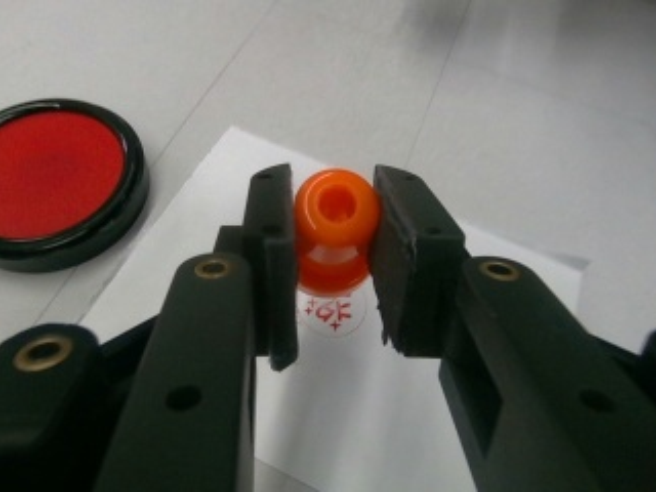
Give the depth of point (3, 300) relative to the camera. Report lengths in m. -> 0.138
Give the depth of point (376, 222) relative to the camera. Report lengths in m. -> 0.103
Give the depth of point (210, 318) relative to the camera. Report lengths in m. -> 0.064
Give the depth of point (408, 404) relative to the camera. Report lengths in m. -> 0.139
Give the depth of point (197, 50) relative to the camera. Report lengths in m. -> 0.203
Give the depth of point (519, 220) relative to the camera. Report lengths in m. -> 0.178
